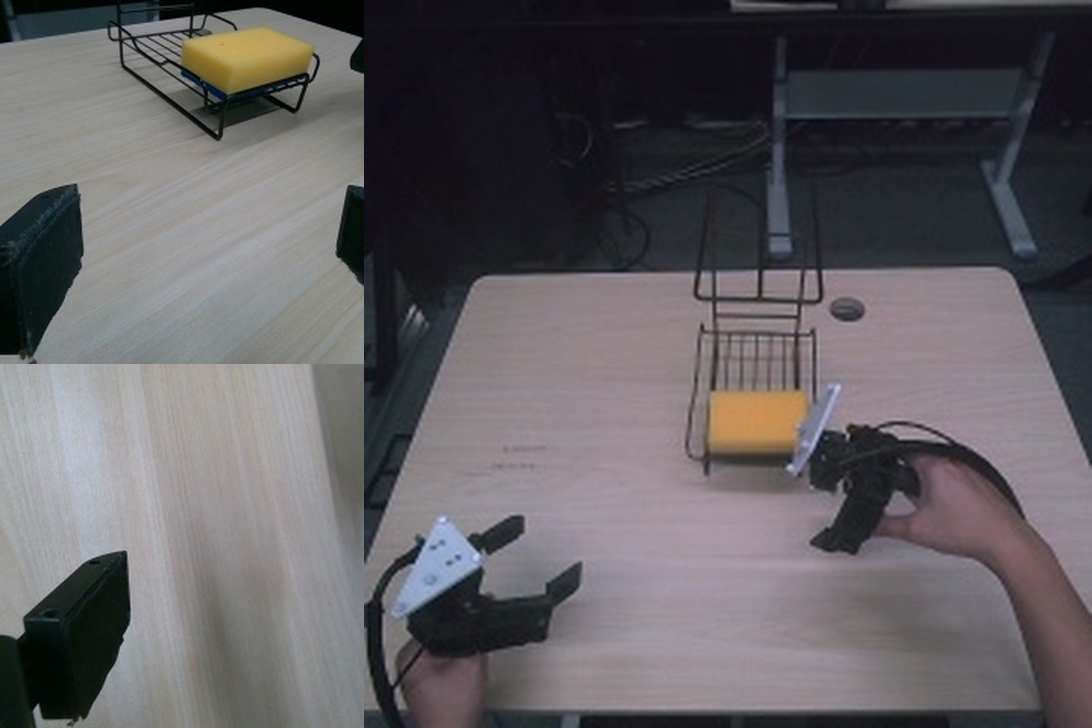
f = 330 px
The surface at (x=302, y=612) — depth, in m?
0.150 m.
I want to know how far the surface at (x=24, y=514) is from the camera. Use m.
The camera is 0.160 m from the surface at (x=24, y=514).
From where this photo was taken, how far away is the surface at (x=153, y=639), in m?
Somewhere near 0.155 m.
